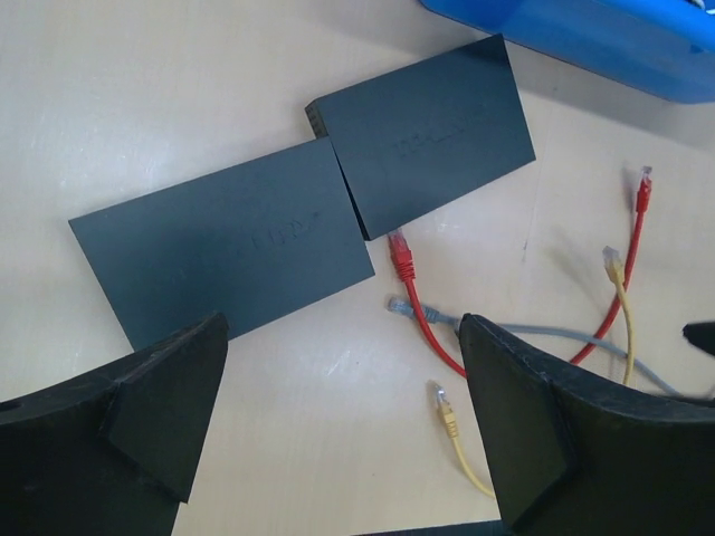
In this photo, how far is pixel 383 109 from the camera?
0.964 ft

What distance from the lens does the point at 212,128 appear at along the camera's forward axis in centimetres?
27.6

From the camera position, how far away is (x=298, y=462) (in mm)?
325

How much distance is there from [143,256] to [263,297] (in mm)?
73

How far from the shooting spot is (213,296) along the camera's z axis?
26.5 centimetres

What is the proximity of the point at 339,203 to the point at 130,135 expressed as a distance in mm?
132

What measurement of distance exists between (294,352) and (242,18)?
0.224m

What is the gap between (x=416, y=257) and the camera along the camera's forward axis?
344 millimetres

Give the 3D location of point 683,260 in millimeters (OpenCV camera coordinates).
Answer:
(351, -15, 471)

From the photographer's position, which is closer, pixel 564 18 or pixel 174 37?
pixel 174 37

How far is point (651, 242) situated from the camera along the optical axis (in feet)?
1.471

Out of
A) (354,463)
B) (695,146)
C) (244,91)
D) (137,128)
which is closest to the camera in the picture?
(137,128)

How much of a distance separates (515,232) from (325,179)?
0.609 ft

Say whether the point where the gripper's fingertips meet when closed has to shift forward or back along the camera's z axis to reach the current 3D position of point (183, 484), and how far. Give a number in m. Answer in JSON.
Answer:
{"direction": "back", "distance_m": 0.037}

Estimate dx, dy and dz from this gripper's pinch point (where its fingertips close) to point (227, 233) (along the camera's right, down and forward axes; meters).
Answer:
(-0.075, -0.041, 0.114)

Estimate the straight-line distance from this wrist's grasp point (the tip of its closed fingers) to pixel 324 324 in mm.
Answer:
174

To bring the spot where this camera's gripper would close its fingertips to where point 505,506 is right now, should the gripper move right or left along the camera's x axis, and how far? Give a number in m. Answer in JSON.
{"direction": "right", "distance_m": 0.041}

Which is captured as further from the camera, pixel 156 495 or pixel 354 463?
pixel 354 463

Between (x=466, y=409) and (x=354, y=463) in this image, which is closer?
(x=354, y=463)

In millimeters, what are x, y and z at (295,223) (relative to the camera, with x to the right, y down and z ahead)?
(-42, -32, 279)

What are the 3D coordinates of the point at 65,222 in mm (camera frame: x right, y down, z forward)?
(-172, -30, 252)

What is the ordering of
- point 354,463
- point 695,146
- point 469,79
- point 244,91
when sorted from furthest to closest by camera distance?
1. point 695,146
2. point 354,463
3. point 469,79
4. point 244,91

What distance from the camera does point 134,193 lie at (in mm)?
264

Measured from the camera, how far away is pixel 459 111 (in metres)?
0.316

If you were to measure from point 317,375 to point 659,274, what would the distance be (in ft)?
1.251

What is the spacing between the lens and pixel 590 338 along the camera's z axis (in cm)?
42.4

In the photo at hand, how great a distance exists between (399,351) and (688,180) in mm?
374
